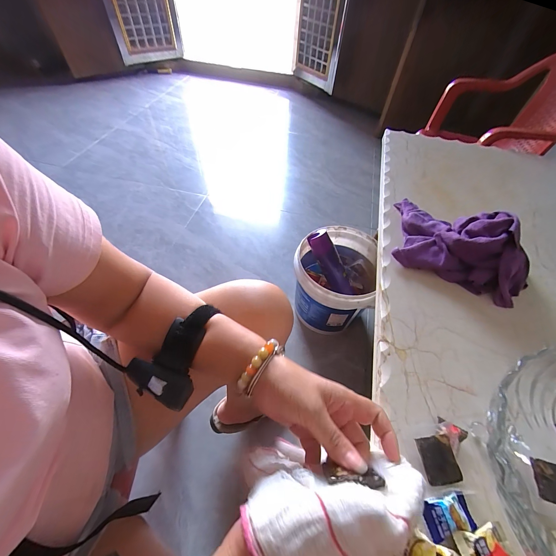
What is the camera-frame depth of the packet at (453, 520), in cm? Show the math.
Edges: (425, 499), (442, 543)
Real size across the line of sight ≈ 4.4 cm
Size in pixels = √((442 − 425)² + (543 − 499)²) = 47 px
Focal length ≈ 260 px
Distance = focal length × real size ÷ size in pixels = 260 × 4.4 ÷ 47 = 24.3 cm
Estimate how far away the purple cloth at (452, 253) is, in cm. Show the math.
Edges: (391, 251), (529, 269)
Real size across the line of sight ≈ 23.0 cm
Size in pixels = √((529 − 391)² + (269 − 251)²) = 139 px
Distance = focal length × real size ÷ size in pixels = 260 × 23.0 ÷ 139 = 43.0 cm
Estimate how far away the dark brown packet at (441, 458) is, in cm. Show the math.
Edges: (431, 435), (447, 485)
Real size across the line of sight ≈ 5.4 cm
Size in pixels = √((447 − 431)² + (485 − 435)²) = 52 px
Distance = focal length × real size ÷ size in pixels = 260 × 5.4 ÷ 52 = 27.0 cm
